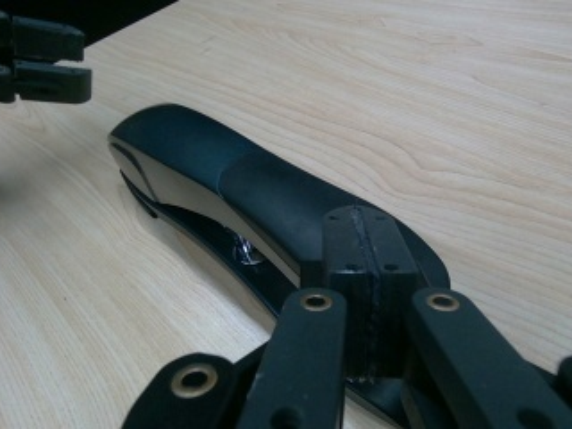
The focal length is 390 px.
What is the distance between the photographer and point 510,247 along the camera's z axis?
18.6cm

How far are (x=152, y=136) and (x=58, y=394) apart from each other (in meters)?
0.134

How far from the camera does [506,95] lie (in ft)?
0.865

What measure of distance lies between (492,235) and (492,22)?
0.815 feet

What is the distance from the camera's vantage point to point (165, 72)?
1.317ft

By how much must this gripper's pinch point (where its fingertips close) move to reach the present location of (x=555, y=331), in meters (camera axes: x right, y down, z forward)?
(0.095, 0.044, 0.044)

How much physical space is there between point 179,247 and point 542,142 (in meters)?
0.232

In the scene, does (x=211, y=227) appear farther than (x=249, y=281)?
Yes

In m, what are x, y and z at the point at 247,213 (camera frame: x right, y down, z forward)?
(-0.016, 0.000, 0.170)

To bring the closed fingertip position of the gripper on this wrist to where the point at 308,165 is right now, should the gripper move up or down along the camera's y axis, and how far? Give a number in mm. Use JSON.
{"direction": "up", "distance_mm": 39}

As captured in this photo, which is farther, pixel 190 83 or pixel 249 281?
pixel 190 83

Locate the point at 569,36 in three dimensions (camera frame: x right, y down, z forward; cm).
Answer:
(23.1, -14.6, 29.5)

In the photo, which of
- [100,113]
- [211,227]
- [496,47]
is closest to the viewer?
[211,227]

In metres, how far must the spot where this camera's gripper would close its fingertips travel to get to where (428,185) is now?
0.134

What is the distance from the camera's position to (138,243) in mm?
246

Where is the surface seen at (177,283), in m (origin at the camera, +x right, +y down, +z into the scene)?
(-0.059, 0.038, 0.219)

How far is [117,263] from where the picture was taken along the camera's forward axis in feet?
0.786

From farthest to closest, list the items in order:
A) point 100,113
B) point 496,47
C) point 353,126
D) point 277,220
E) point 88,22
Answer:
point 88,22
point 100,113
point 496,47
point 353,126
point 277,220

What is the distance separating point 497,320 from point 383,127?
0.154 meters

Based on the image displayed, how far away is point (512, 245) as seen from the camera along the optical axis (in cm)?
18.6

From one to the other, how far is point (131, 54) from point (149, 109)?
0.268m

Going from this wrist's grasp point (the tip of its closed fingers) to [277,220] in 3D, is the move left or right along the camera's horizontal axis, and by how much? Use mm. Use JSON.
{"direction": "left", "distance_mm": 22}

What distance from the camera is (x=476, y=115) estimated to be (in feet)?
0.843

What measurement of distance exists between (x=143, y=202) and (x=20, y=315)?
3.54 inches

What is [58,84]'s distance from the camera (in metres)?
0.253

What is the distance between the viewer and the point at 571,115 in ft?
0.778
